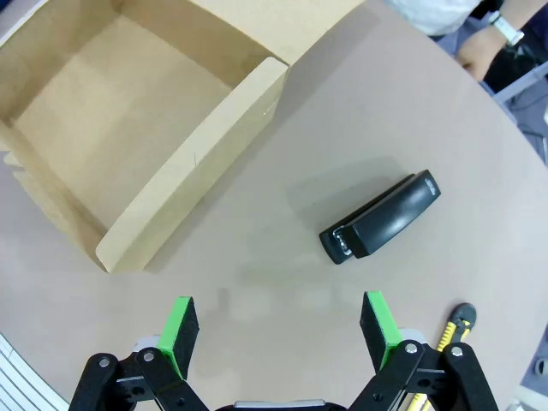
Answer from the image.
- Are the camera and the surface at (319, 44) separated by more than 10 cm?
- yes
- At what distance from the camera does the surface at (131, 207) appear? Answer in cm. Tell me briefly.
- The surface at (131, 207) appears at a camera distance of 16.7 cm.
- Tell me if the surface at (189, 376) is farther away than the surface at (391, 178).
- no
